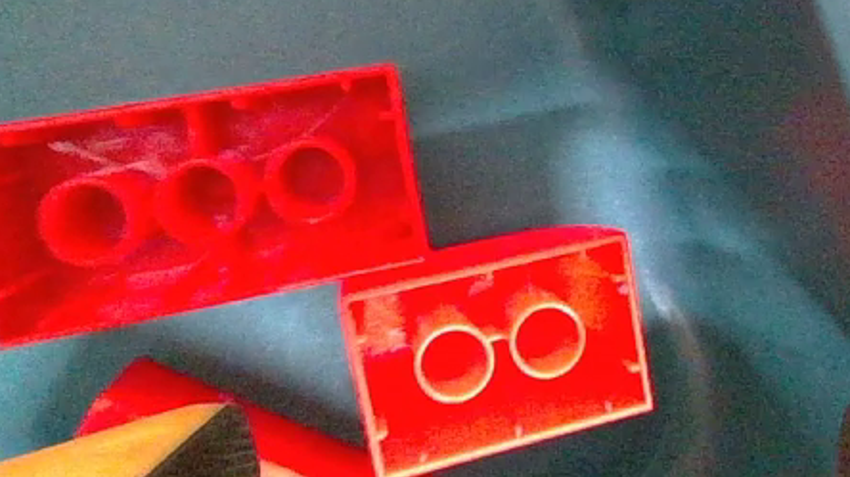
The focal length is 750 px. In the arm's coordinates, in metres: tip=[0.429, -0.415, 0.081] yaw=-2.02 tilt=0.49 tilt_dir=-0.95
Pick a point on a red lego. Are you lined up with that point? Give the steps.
Red lego: at (492, 345)
Going straight down, the gripper lands at: (500, 369)
Offset right in the picture: about -0.002 m
Offset up in the picture: about 0.004 m
Picture right, in the arm's axes = (cos(yaw), sin(yaw)) = (cos(-2.02), sin(-2.02)) = (-0.434, -0.901)
Picture up, in the arm's axes = (-sin(yaw), cos(yaw)) = (0.901, -0.434)
Move = offset right * picture right + offset up * picture up = -0.002 * (-0.434, -0.901) + 0.004 * (0.901, -0.434) = (0.004, 0.000) m
Goal = tip + move = (0.429, -0.415) + (0.004, 0.000) = (0.433, -0.415) m
Distance to move = sqrt(0.004^2 + 0.000^2) = 0.004 m
Lined up (within 0.02 m)? 0.004 < 0.02, so yes
